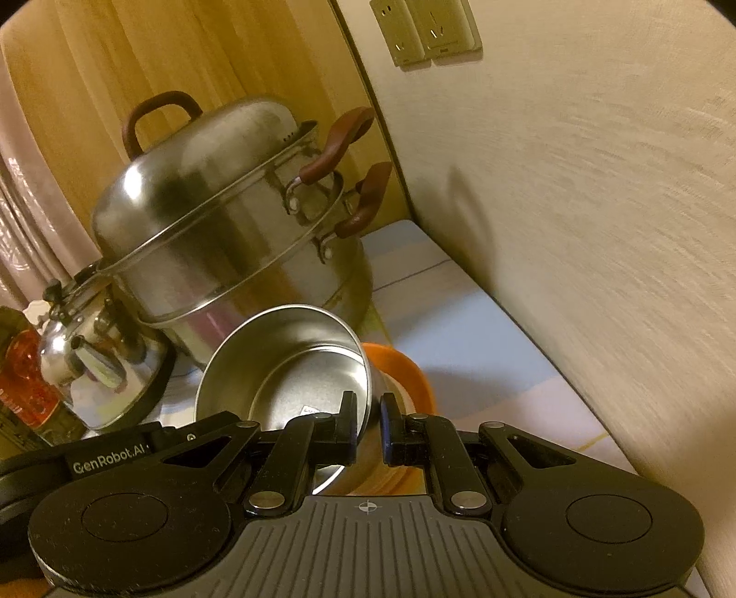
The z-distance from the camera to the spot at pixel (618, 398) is 0.198 m.
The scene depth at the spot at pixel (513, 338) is 0.317 m.
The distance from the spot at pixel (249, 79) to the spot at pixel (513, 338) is 0.478 m.
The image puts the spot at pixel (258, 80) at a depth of 0.386 m.
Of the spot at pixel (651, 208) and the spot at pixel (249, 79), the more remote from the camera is the spot at pixel (249, 79).
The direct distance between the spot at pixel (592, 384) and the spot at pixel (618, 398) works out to 0.034 m.
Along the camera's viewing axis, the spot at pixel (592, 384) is 0.232 m out.
